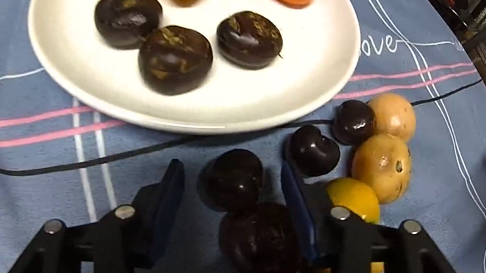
Horizontal move in the image needed to bring the white oval plate at (237, 99) to the dark round fruit at (125, 16): left.
the location of the large dark fruit at (175, 57) relative to the dark round fruit at (125, 16), in camera left/right, up/down, forward/back: 3.5 centimeters right, 2.8 centimeters down and 0.8 centimeters back
the on-screen vertical direction for getting the white oval plate at (237, 99) to the large dark fruit at (175, 57) is up
